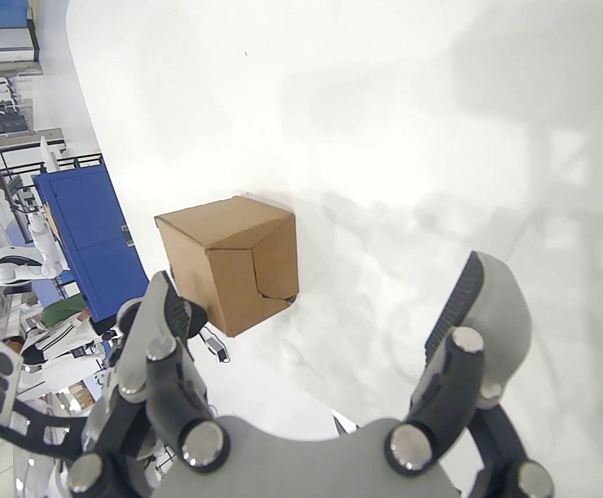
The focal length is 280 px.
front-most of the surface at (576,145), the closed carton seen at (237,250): The surface at (576,145)
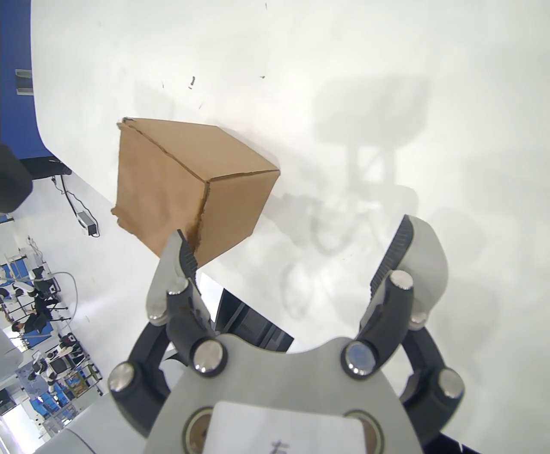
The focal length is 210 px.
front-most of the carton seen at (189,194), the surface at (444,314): The carton seen at (189,194)
